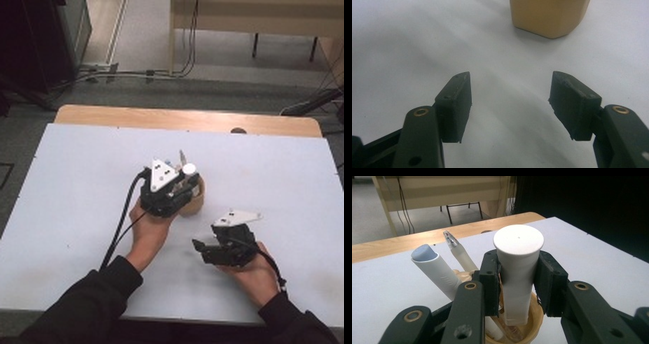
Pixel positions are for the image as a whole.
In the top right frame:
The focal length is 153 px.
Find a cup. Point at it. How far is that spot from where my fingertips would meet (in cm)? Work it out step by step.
Where the fingertips would meet: pixel (512, 92), depth ≈ 11.2 cm
Cup: pixel (550, 17), depth ≈ 12.4 cm
Forward = object depth - fingertip depth = 12.4 - 11.2 = 1.2 cm
Right of the fingertips ≈ 3.2 cm
Down from the fingertips ≈ -6.1 cm
Total distance = √(forward² + right² + down²) = √(1.2² + 3.2² + (-6.1)²) = 7.0 cm
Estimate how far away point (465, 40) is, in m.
0.158
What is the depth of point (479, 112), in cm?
12.4
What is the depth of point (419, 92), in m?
0.136
